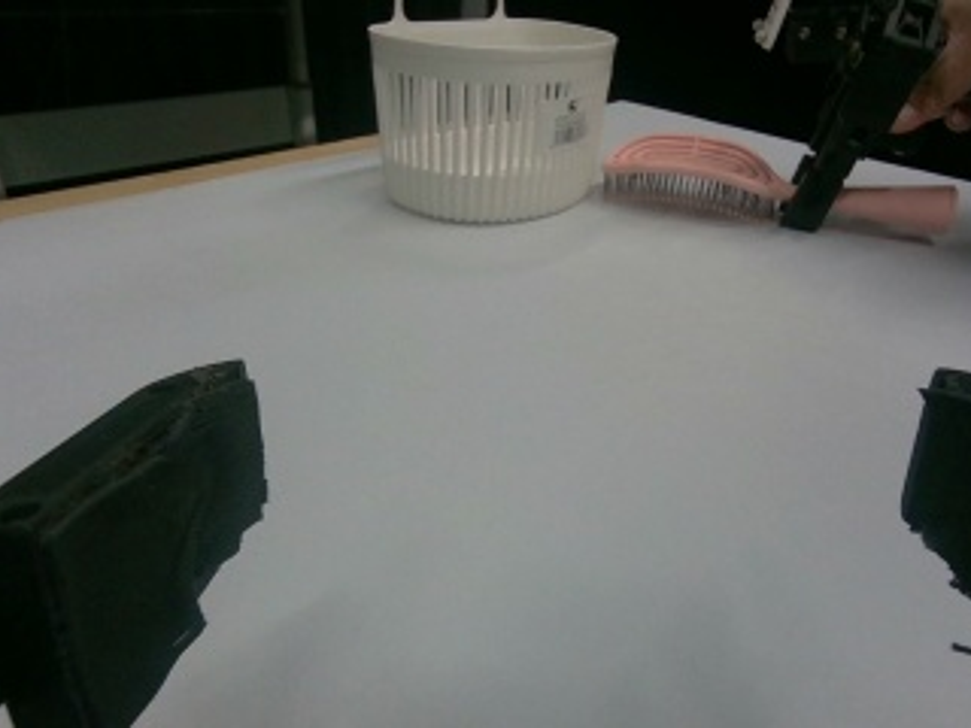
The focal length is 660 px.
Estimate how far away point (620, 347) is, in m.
0.297
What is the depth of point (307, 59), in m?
1.779
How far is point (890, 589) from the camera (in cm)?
19.2
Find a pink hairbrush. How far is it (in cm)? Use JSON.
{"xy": [672, 171], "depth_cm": 44.9}
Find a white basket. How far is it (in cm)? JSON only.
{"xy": [490, 83], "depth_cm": 35.6}
